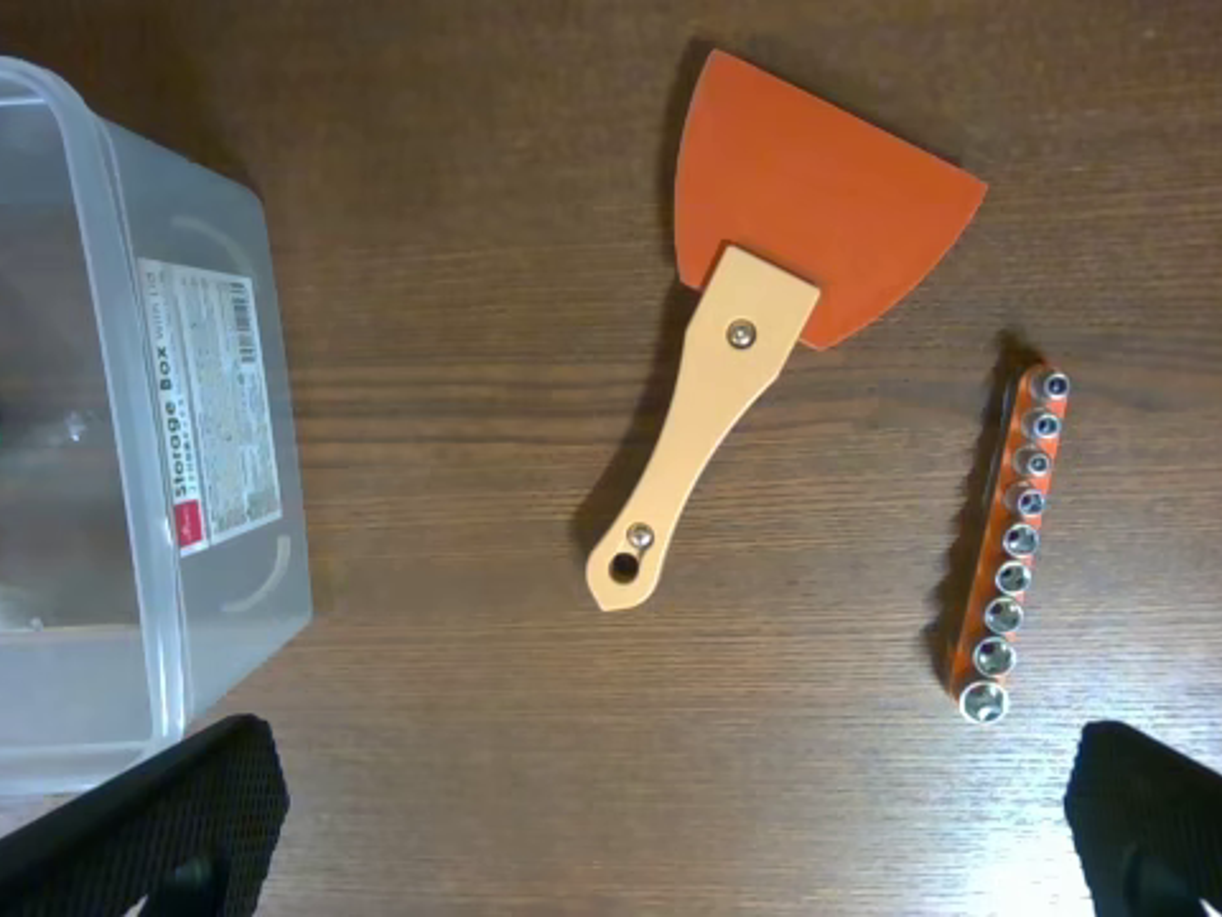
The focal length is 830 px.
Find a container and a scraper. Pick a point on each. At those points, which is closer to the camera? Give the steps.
Container: pixel (82, 584), depth ≈ 31.8 cm
Scraper: pixel (823, 212), depth ≈ 26.8 cm
Comparison: 26.8 < 31.8
Closer: scraper
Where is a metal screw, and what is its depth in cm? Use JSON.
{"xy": [739, 332], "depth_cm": 27.5}
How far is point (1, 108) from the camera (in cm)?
20.3
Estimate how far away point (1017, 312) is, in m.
0.280
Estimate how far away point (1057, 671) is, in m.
0.293
